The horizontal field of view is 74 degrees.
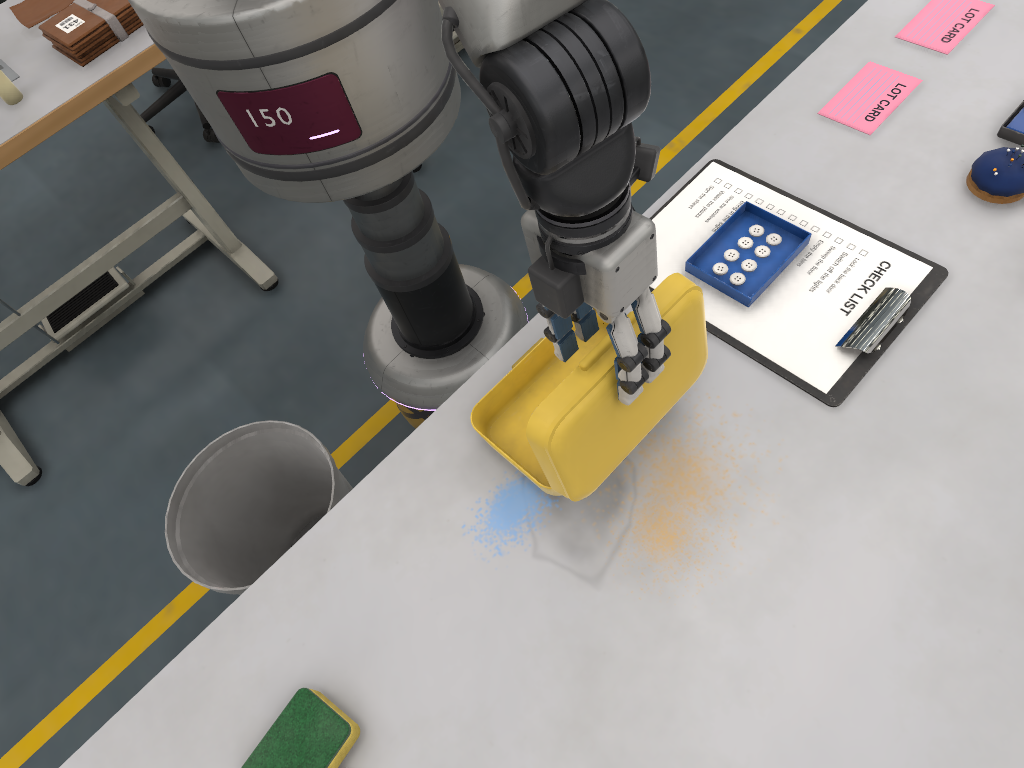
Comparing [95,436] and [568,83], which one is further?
[95,436]

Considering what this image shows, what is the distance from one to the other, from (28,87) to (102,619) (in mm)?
1219

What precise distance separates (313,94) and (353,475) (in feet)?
3.69

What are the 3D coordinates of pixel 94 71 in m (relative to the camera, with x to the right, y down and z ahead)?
(-0.887, -0.664, 1.445)

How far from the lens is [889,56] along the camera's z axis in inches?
37.41

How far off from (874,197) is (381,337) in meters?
0.94

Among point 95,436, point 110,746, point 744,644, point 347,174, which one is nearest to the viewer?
point 744,644

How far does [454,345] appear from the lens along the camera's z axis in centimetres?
137.3

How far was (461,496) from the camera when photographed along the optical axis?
72.8 cm

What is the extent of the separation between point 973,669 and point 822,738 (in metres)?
0.14

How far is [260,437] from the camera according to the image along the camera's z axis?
1.38m

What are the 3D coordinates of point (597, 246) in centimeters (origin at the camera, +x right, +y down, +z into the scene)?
(5.5, -8.9, 44.1)

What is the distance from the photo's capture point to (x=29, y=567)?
174.7 cm

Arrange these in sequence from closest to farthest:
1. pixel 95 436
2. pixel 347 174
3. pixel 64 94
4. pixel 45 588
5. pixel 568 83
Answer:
pixel 568 83
pixel 347 174
pixel 64 94
pixel 45 588
pixel 95 436

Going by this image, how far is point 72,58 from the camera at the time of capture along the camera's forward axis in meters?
1.47

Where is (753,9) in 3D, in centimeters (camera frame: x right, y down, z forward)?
(84.3, -130.8, 237.5)

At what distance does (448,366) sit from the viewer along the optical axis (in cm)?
136.2

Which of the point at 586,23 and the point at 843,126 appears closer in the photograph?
the point at 586,23

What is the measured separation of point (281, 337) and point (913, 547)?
1.74 m

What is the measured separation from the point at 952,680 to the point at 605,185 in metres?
0.51

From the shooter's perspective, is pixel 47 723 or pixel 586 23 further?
pixel 47 723

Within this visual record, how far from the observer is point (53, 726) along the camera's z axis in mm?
1533

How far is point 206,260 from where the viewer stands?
220.1 cm
